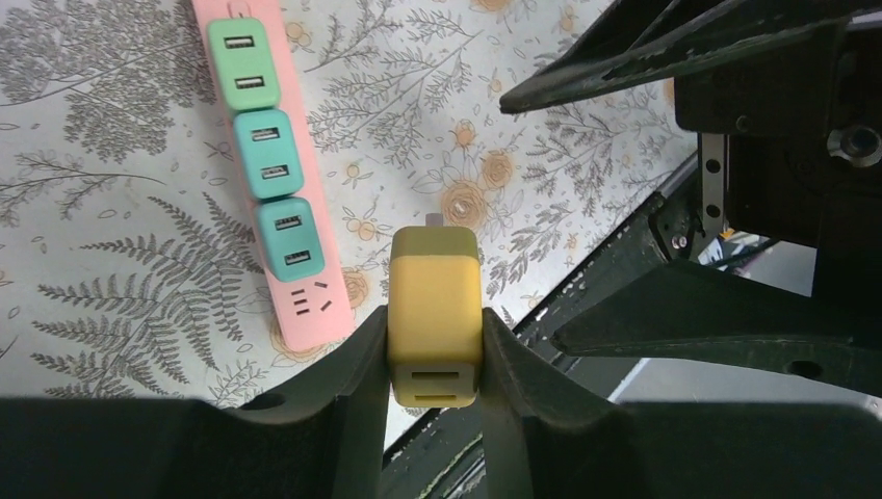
camera proximity the yellow plug vs the pink power strip = yellow plug
gripper opening for the yellow plug (cm) = 2.5
the yellow plug max extent (cm) = 5.3
the pink power strip at <313, 327> ↔ the yellow plug at <436, 347> distance (cm) = 17.8
